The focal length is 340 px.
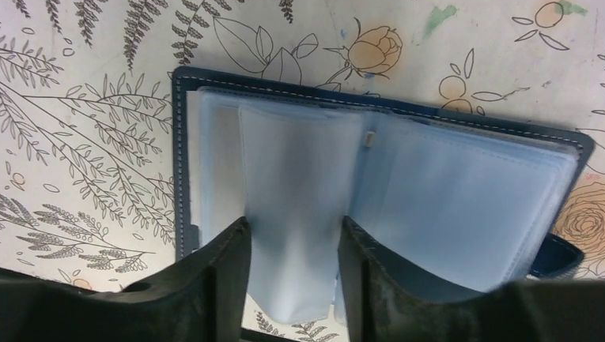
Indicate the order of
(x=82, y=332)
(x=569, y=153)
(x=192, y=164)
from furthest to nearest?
1. (x=192, y=164)
2. (x=569, y=153)
3. (x=82, y=332)

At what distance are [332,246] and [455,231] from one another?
0.049 m

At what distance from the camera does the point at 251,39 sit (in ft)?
0.422

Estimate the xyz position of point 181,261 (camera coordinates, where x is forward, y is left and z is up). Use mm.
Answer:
(94, 34, -25)

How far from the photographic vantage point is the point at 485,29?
4.74 inches

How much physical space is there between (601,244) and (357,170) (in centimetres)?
11.2

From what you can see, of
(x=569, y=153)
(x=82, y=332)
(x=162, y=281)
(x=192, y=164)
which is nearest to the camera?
(x=82, y=332)

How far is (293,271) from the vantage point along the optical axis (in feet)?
0.473

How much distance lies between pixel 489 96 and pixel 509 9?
29 millimetres

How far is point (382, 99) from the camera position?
132mm

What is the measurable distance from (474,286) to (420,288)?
84 mm

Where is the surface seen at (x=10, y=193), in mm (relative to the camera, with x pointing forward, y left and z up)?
(166, 146, -11)

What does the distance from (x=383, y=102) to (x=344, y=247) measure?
5.8 cm

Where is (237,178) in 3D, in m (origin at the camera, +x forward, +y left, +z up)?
(0.141, 0.027, -0.003)

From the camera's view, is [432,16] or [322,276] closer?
[432,16]

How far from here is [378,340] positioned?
3.02 inches

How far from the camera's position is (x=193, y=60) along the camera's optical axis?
0.133 meters

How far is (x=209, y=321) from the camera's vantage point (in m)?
0.080

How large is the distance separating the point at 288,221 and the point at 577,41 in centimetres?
12.0

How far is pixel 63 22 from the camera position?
132 mm

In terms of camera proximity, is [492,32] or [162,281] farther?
[492,32]

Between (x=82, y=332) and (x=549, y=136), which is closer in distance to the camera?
(x=82, y=332)

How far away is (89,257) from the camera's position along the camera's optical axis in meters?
0.178
